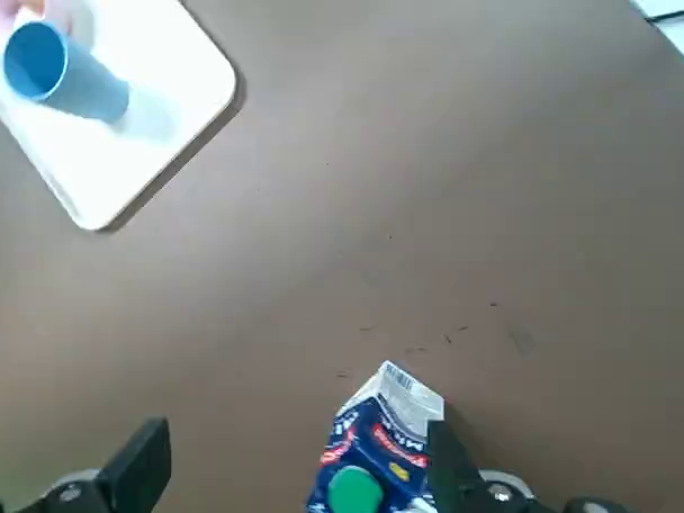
> left or right of the gripper, the upright milk carton at (376, 462)?
right
